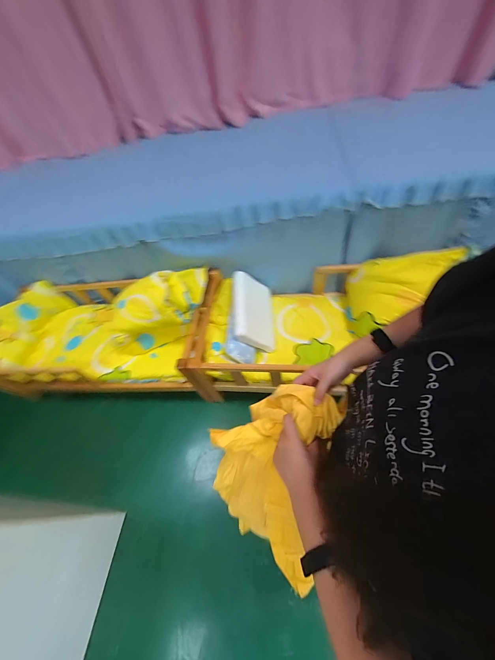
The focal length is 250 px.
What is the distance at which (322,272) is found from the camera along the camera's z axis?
56.90 inches

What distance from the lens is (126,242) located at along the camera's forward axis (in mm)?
1364

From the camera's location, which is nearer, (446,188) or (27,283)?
(446,188)

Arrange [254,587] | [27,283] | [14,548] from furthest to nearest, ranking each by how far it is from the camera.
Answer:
[27,283], [14,548], [254,587]

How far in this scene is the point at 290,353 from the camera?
4.409 feet

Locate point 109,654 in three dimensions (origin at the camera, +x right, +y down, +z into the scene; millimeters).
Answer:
(-681, 1596, 1220)

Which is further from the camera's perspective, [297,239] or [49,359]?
[49,359]

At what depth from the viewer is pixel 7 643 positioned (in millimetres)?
1135

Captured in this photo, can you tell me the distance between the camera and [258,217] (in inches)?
45.70

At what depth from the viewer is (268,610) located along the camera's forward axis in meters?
1.091

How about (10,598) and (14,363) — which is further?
(14,363)

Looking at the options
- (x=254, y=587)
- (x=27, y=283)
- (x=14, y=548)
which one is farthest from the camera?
(x=27, y=283)

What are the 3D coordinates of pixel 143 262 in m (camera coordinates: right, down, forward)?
(-0.646, -0.419, 1.533)

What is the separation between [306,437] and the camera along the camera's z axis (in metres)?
0.461

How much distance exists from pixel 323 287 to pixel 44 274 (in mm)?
1855

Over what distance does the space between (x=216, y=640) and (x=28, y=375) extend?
5.270ft

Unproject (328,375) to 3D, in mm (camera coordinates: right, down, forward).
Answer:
(162, 92, 498)

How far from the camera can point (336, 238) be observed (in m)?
1.283

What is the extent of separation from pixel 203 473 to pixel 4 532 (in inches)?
39.98

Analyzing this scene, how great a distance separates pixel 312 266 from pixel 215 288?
615mm

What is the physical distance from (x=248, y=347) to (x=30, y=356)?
1483 mm

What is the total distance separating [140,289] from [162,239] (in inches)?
11.90

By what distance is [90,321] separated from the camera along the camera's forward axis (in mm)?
1717
